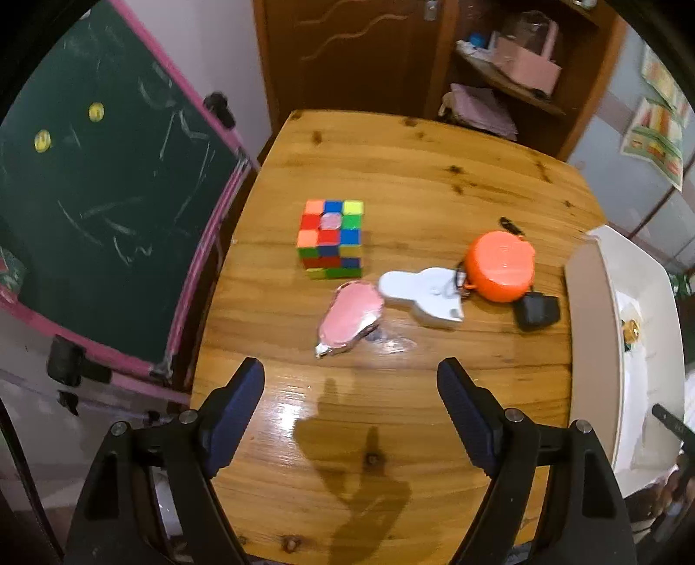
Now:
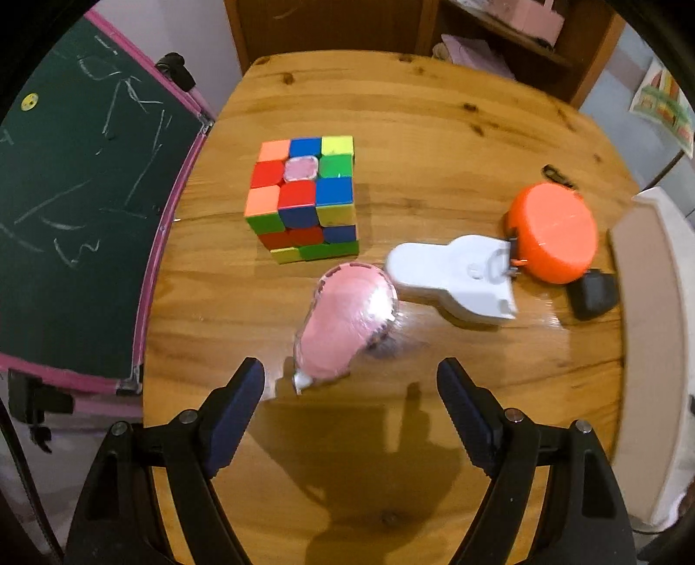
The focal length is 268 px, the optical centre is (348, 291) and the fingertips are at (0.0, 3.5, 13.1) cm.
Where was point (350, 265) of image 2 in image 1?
[355, 283]
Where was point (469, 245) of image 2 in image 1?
[433, 274]
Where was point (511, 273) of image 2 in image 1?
[461, 292]
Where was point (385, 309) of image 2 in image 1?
[375, 311]
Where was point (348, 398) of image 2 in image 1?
[349, 365]
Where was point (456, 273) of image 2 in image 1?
[423, 291]
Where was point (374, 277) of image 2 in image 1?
[369, 291]
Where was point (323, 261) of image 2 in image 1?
[338, 280]
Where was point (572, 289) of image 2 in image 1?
[517, 307]
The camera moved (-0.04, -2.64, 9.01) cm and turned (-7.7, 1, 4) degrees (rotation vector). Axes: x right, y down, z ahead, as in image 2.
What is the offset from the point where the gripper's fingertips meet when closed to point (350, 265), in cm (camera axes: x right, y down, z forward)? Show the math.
Same point in image 1: (355, 283)
Lens distortion: small
With the camera's turn undone = (355, 283) rotated by (7.7, -1, -4) degrees = (349, 246)
Parallax in y = 246 - 265 = -19 px
Pixels from centre = 246 - 291 = -45 px
Depth = (focal length * move down - pixels from centre * move ahead) / parallax = (268 * (-2.64) - (-45) * 9.01) / (-19) = (-707.52 - (-405.45)) / (-19) = -302.07 / (-19) = 15.9 cm
Right of the camera = (x - centre x) * depth / focal length = (350 - 348) * 15.9 / 268 = 0.1 cm
Down from the camera = (y - centre y) * depth / focal length = (265 - 291) * 15.9 / 268 = -1.5 cm
From the fingertips = (right, down, depth) - fingertips = (0.1, -1.5, 15.9) - (0.0, 3.5, 13.1) = (0.1, -5.0, 2.8) cm
Is that point where the fingertips would close? no
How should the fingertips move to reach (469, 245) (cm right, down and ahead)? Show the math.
Same point in image 1: (433, 274)
Lens distortion: too large to triangulate
Estimated depth: about 15.1 cm
Right of the camera: about 7.4 cm
Down from the camera: about -2.8 cm
From the fingertips = (right, down, depth) - fingertips = (7.4, -2.8, 15.1) - (0.0, 3.5, 13.1) = (7.4, -6.3, 2.0) cm
Is that point where the fingertips would close? no
